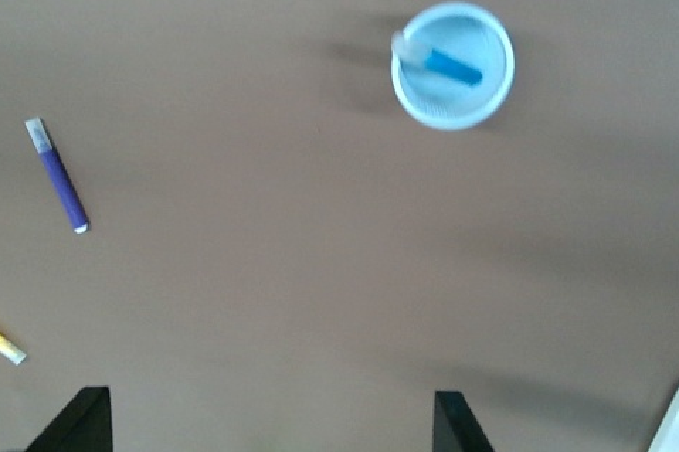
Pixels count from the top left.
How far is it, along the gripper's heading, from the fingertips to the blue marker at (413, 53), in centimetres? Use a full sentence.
In the gripper's forward direction, the gap from the tips to the blue marker at (413, 53) measures 26.7 centimetres.
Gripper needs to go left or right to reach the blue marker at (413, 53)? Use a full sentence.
Horizontally, the blue marker at (413, 53) is offset from the gripper to the right.
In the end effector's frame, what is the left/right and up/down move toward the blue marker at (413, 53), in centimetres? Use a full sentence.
To line the gripper up with the blue marker at (413, 53) in its own frame, it should move 8.8 centimetres right and 14.4 centimetres up.
